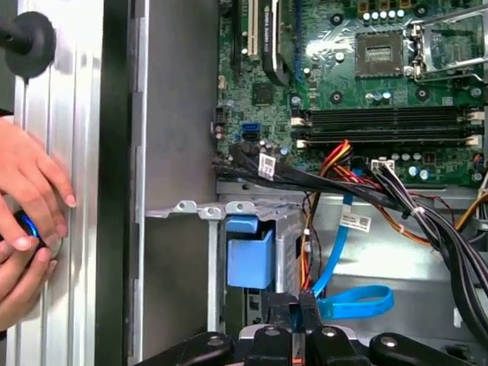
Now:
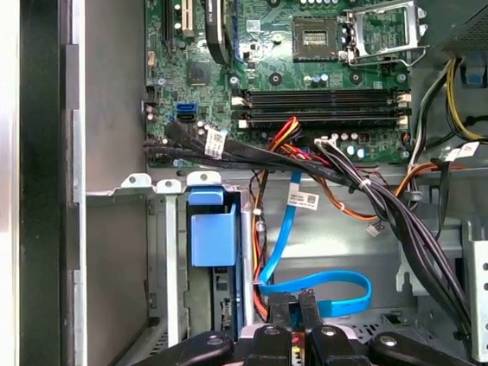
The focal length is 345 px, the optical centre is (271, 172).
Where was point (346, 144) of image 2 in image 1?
[408, 165]
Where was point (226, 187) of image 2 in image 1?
[260, 216]
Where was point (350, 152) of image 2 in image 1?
[412, 173]
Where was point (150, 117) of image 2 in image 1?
[218, 136]
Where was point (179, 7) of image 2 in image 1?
[246, 34]
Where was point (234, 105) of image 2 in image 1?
[293, 125]
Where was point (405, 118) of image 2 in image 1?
[474, 138]
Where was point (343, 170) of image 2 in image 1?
[395, 195]
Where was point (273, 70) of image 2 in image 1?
[335, 89]
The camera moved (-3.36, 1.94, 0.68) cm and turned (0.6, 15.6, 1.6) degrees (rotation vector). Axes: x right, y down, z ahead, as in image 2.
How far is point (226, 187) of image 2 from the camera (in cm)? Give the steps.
Same point in image 1: (260, 216)
Lens distortion: small
Corrected for the turn = (260, 216) rotated by (-0.6, -15.6, -1.6) degrees = (164, 224)
Disparity in x = 164 - 226 = -62 px
Pixels from centre = 164 - 271 = -107 px
Depth = (focal length * move right - pixels from centre * move ahead) / disparity = (345 * (-3.36) - (-107) * 0.68) / (-62) = (-1159.2 - (-72.76)) / (-62) = -1086.44 / (-62) = 17.5 cm
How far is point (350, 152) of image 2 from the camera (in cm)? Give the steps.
Same point in image 1: (412, 173)
Lens distortion: small
Corrected for the turn = (412, 173) rotated by (-0.6, -15.6, -1.6) degrees = (311, 174)
Disparity in x = 311 - 350 = -39 px
Pixels from centre = 311 - 271 = 40 px
Depth = (focal length * move right - pixels from centre * move ahead) / disparity = (345 * (-3.36) - 40 * 0.68) / (-39) = (-1159.2 - 27.2) / (-39) = -1186.4 / (-39) = 30.4 cm
